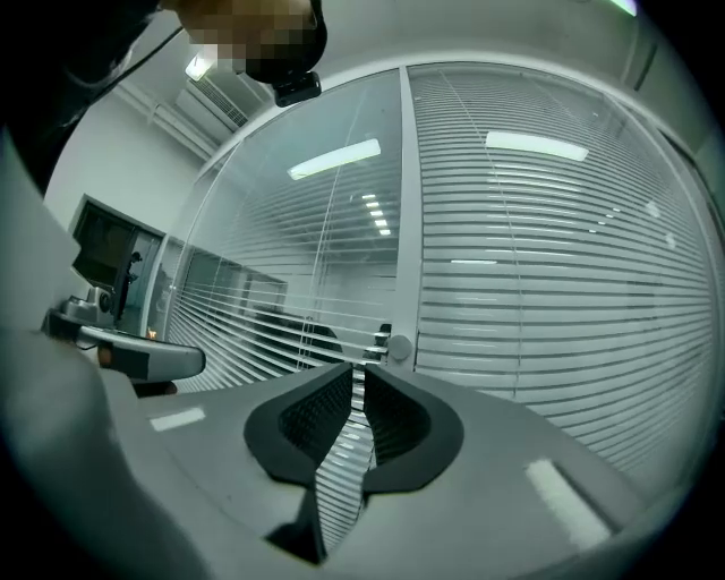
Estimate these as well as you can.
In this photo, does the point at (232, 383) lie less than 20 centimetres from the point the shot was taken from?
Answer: no
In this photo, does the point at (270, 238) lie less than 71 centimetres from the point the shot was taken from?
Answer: yes
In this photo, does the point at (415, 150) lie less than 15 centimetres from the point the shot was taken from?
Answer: no
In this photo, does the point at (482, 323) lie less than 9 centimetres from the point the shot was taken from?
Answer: no
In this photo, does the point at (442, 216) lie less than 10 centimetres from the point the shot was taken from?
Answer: no
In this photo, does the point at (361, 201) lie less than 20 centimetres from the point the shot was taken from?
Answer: no
